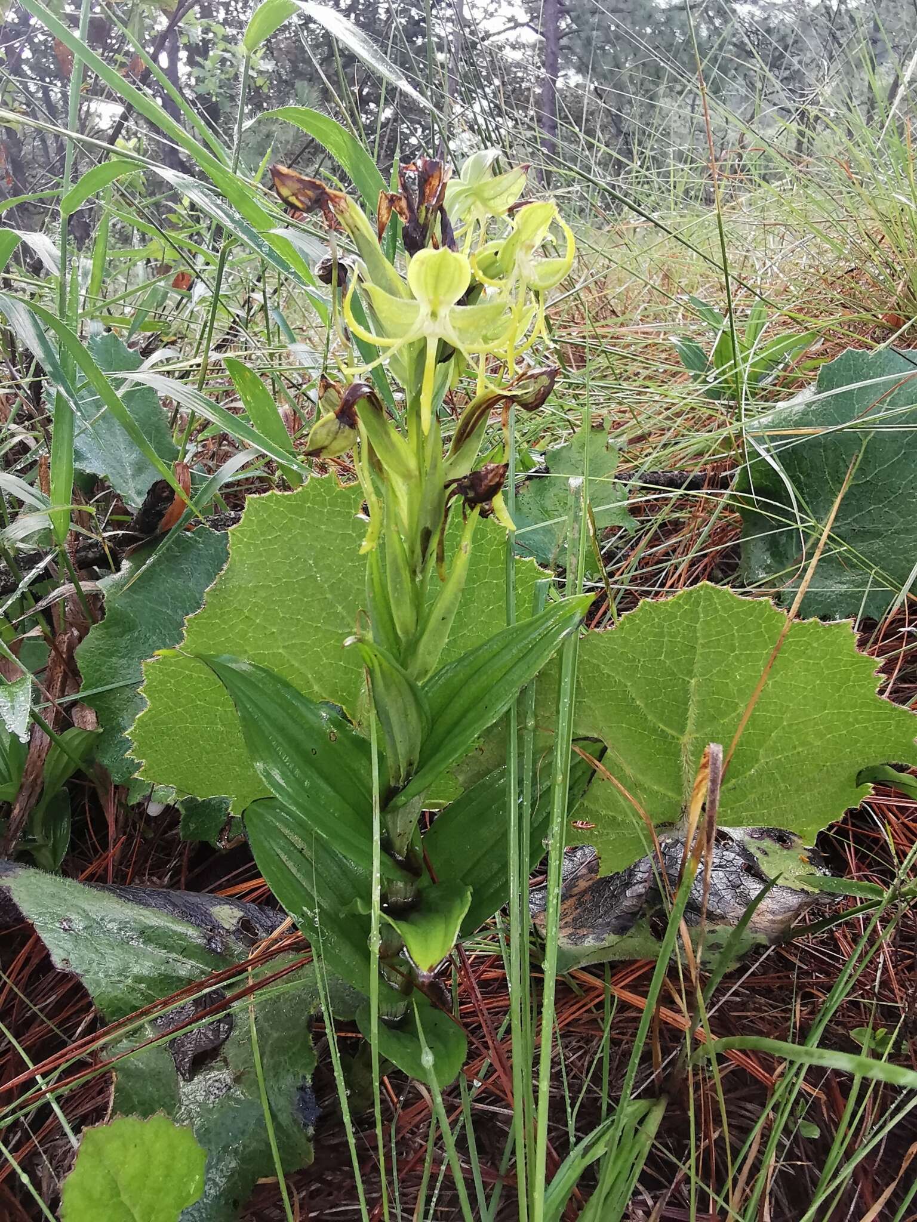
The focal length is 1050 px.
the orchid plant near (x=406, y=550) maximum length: 25.4 centimeters.
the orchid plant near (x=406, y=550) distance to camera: 31.1 centimeters.
